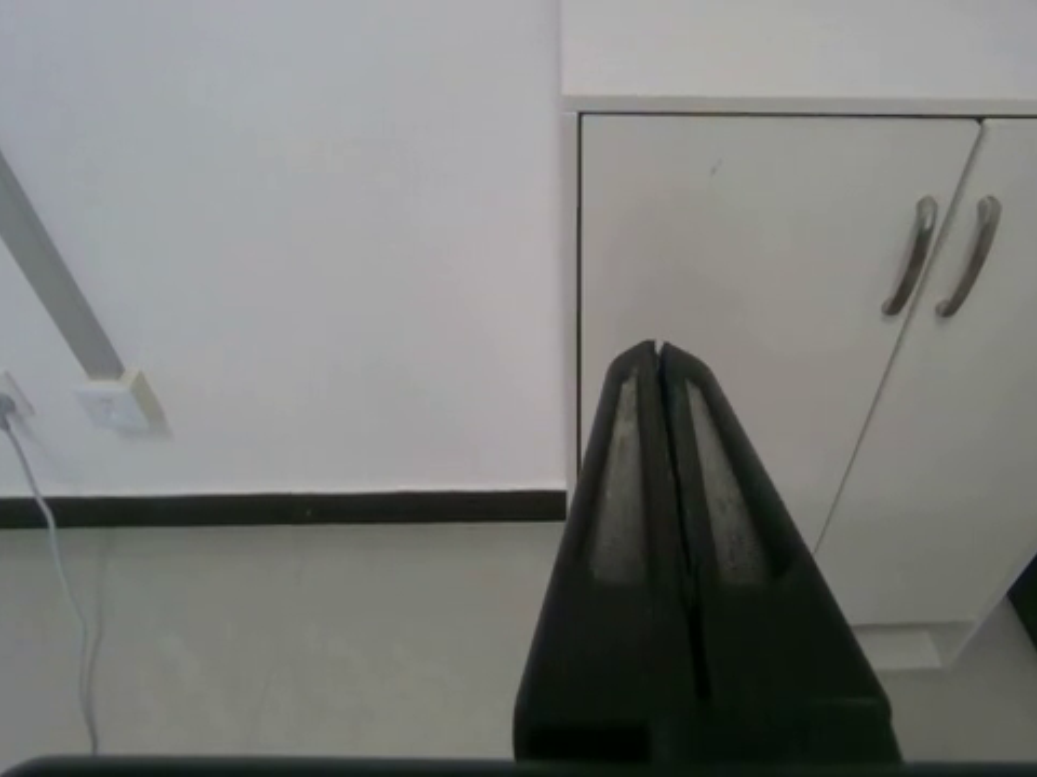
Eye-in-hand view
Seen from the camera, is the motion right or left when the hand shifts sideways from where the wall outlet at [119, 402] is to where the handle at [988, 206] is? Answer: right
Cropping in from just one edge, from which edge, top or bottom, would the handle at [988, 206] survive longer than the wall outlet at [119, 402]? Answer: bottom
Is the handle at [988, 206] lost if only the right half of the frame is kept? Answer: no
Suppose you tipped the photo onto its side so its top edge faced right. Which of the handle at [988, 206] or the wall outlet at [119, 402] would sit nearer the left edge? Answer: the wall outlet
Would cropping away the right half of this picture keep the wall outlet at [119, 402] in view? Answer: yes
